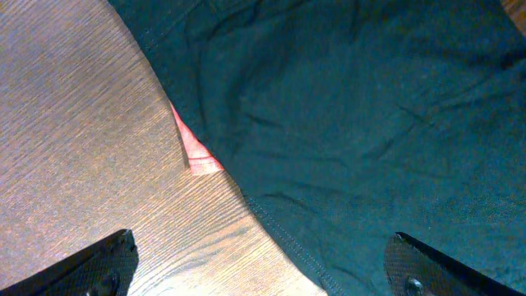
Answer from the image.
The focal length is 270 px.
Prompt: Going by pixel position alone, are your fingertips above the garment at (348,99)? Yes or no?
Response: no

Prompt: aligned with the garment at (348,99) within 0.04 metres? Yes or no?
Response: no

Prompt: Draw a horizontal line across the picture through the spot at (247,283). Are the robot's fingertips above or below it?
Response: above

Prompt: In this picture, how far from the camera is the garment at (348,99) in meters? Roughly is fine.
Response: roughly 0.23 metres

